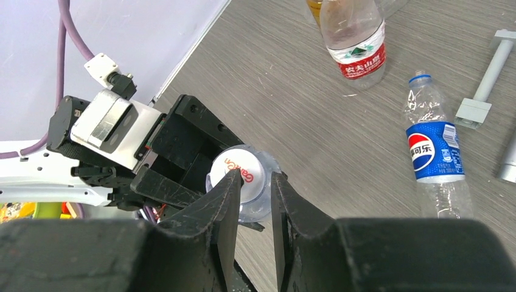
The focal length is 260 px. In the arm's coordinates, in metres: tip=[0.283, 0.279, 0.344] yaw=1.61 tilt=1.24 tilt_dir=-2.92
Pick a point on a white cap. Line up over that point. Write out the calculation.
White cap: pixel (237, 158)
Going straight down, the gripper lands at: (351, 212)
Offset right in the image ≈ -0.012 m
Offset up in the image ≈ 0.012 m
Image right, in the arm's axes = (cos(yaw), sin(yaw)) = (cos(1.61), sin(1.61)) = (-0.039, 0.999)
Image up, in the arm's axes = (-sin(yaw), cos(yaw)) = (-0.999, -0.039)
Move = offset right · image right + offset up · image up = -0.012 · (-0.039, 0.999) + 0.012 · (-0.999, -0.039) = (-0.012, -0.012) m
Goal = tip + move = (0.283, 0.279) + (-0.012, -0.012) = (0.271, 0.267) m
Length of the move = √((-0.012)² + (-0.012)²) = 0.017 m
Lined up already (within 0.02 m)? 0.017 < 0.02, so yes
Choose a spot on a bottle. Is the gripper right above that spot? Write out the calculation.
Bottle: pixel (443, 190)
Going straight down, the gripper lands at: (351, 212)
Offset right in the image ≈ 0.124 m
Offset up in the image ≈ 0.020 m
Image right, in the arm's axes = (cos(yaw), sin(yaw)) = (cos(1.61), sin(1.61)) = (-0.039, 0.999)
Image up, in the arm's axes = (-sin(yaw), cos(yaw)) = (-0.999, -0.039)
Move = offset right · image right + offset up · image up = 0.124 · (-0.039, 0.999) + 0.020 · (-0.999, -0.039) = (-0.025, 0.123) m
Goal = tip + move = (0.283, 0.279) + (-0.025, 0.123) = (0.258, 0.402) m
Length of the move = √((-0.025)² + 0.123²) = 0.126 m
Lined up (within 0.02 m)? 0.126 ≥ 0.02, so no
